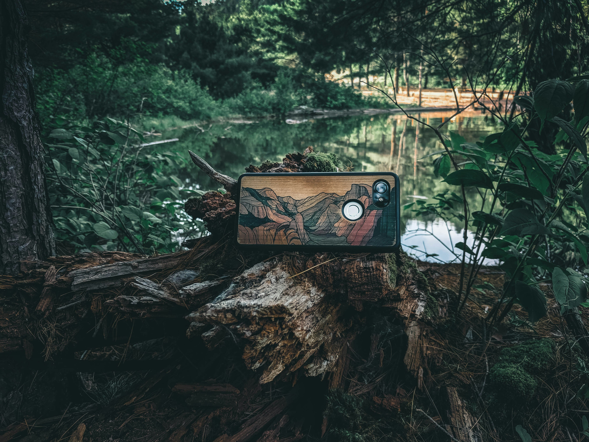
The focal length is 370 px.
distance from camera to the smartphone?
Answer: 36.3 cm.
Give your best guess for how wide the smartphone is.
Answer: 7.7 cm.
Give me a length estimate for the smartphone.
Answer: 15.9 cm.
